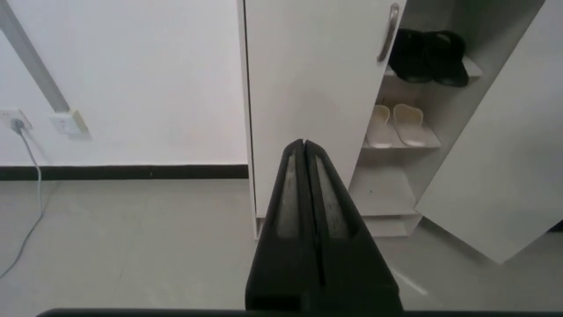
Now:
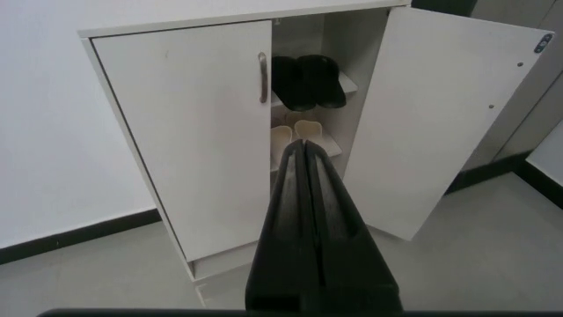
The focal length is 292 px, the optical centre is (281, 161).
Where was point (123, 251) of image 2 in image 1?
[202, 196]
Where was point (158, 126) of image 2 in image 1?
[279, 64]
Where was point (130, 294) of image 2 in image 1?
[201, 234]
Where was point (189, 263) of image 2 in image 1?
[257, 220]
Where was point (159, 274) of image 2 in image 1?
[228, 224]
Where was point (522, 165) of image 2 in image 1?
out of view
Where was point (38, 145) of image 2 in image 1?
[161, 81]
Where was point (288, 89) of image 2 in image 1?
[403, 61]
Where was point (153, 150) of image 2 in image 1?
[267, 88]
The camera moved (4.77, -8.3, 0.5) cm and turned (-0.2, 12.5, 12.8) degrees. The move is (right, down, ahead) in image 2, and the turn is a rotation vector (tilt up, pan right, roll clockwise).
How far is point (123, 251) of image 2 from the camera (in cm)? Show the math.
In image 1: (202, 196)
Lens distortion: small
With the camera's turn undone = (202, 196) rotated by (0.2, -12.5, -12.8) degrees = (140, 223)
Parallax in y = 223 - 251 = -28 px
Pixels from centre = 223 - 161 = 62 px
Depth = (focal length * move down - pixels from centre * move ahead) / parallax = (292 * (-8.3) - 62 * 0.5) / (-28) = (-2423.6 - 31) / (-28) = -2454.6 / (-28) = 87.7 cm
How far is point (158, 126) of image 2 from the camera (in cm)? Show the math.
In image 1: (279, 64)
Lens distortion: small
With the camera's turn undone = (279, 64) rotated by (0.2, -12.5, -12.8) degrees = (192, 70)
Parallax in y = 70 - 126 = -56 px
Pixels from centre = 70 - 161 = -91 px
Depth = (focal length * move down - pixels from centre * move ahead) / parallax = (292 * (-8.3) - (-91) * 0.5) / (-56) = (-2423.6 - (-45.5)) / (-56) = -2378.1 / (-56) = 42.5 cm
